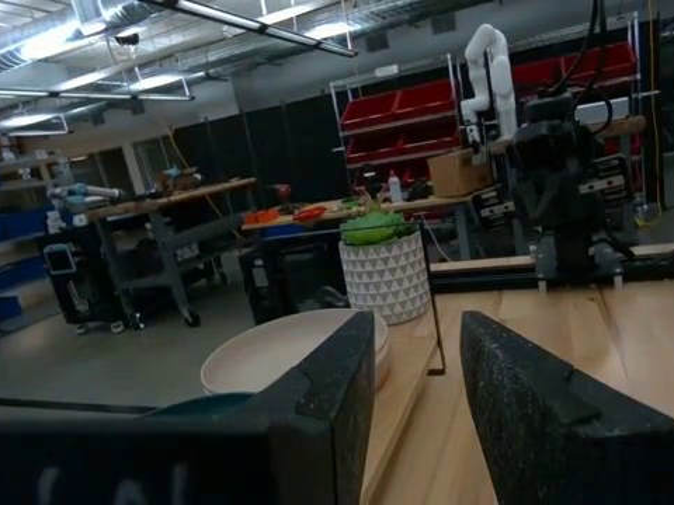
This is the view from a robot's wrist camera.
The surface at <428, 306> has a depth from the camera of 0.69 m.
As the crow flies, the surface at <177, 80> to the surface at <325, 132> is 2.04 m.
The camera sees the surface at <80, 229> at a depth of 3.79 m.
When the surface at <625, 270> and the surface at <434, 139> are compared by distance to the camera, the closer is the surface at <625, 270>.
